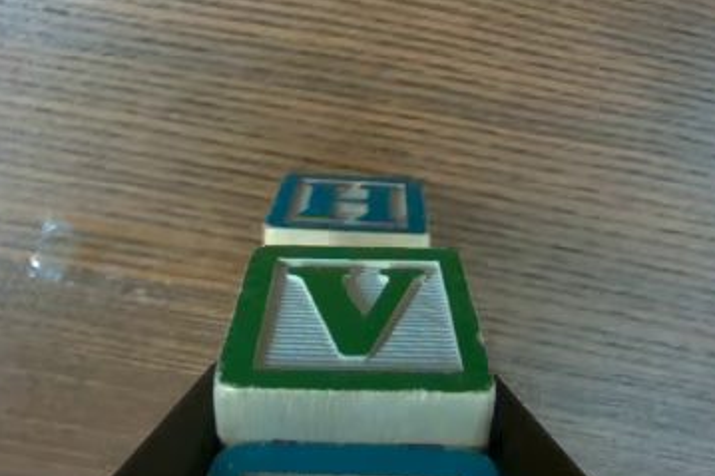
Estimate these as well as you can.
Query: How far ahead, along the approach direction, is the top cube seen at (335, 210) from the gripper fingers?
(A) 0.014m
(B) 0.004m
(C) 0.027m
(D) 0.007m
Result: C
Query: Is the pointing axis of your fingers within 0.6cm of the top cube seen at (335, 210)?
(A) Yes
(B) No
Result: B
